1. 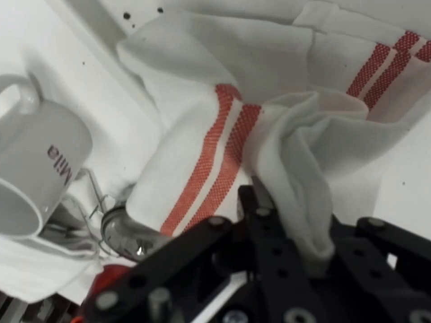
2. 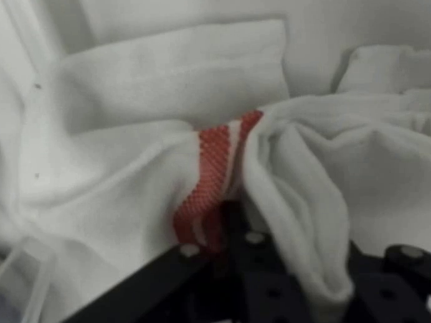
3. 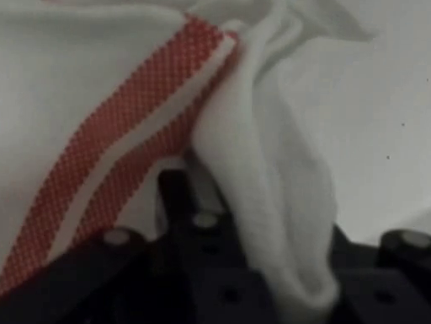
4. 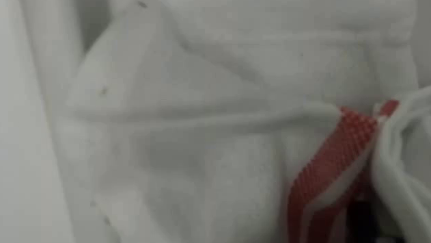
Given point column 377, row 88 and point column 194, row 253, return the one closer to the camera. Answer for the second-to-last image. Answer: Point column 194, row 253
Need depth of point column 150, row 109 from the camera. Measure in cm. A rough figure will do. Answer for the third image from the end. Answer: 16 cm
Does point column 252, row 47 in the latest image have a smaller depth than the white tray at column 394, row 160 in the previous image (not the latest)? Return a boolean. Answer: True
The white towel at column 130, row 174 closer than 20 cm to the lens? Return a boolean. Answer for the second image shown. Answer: True
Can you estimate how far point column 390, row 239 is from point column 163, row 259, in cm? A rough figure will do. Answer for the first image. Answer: 8 cm
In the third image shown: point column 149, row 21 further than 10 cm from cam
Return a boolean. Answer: True
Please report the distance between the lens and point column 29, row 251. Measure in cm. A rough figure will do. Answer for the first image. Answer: 37 cm
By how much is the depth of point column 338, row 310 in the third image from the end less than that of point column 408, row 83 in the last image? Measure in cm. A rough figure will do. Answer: 5 cm
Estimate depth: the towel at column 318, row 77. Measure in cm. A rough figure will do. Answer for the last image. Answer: 16 cm
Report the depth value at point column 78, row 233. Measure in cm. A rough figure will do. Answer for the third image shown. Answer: 17 cm
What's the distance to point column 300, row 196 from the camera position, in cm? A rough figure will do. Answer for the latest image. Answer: 15 cm
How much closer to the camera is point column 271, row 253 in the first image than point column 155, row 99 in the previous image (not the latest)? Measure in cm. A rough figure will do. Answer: 6 cm
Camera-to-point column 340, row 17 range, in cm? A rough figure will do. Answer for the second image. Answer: 18 cm
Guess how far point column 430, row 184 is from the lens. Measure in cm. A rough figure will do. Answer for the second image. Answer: 18 cm
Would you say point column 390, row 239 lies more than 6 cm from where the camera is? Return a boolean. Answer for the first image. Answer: True
